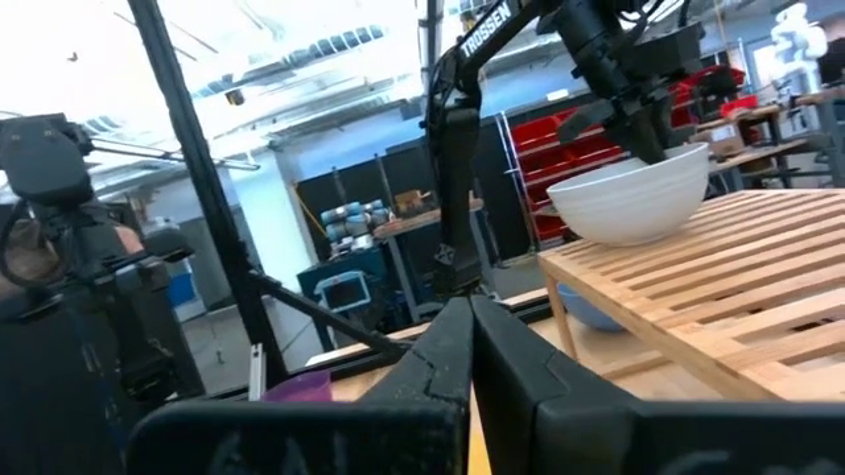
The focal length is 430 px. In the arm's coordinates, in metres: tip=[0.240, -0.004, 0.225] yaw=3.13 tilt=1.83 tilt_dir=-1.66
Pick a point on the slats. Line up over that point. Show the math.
Slats: at (713, 284)
Going straight down, the gripper lands: below the picture
Offset right in the picture ≈ 0.154 m
Offset up in the picture ≈ 0.153 m
Picture right, in the arm's axes = (cos(yaw), sin(yaw)) = (cos(3.13), sin(3.13)) = (-1.000, 0.012)
Picture up, in the arm's axes = (-sin(yaw), cos(yaw)) = (-0.012, -1.000)
Move = offset right × picture right + offset up × picture up = 0.154 × (-1.000, 0.012) + 0.153 × (-0.012, -1.000) = (-0.156, -0.151) m
Goal = tip + move = (0.240, -0.004) + (-0.156, -0.151) = (0.084, -0.155) m
Distance to move = √((-0.156)² + (-0.151)²) = 0.217 m
Lined up before the move (within 0.02 m)? 0.217 ≥ 0.02, so no
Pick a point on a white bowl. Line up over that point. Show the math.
White bowl: at (634, 198)
Going straight down, the gripper lands: below the picture
Offset right in the picture ≈ 0.154 m
Offset up in the picture ≈ 0.225 m
Picture right, in the arm's axes = (cos(yaw), sin(yaw)) = (cos(3.13), sin(3.13)) = (-1.000, 0.012)
Picture up, in the arm's axes = (-sin(yaw), cos(yaw)) = (-0.012, -1.000)
Move = offset right × picture right + offset up × picture up = 0.154 × (-1.000, 0.012) + 0.225 × (-0.012, -1.000) = (-0.157, -0.223) m
Goal = tip + move = (0.240, -0.004) + (-0.157, -0.223) = (0.083, -0.227) m
Distance to move = √((-0.157)² + (-0.223)²) = 0.273 m
Lined up before the move (within 0.02 m)? 0.273 ≥ 0.02, so no
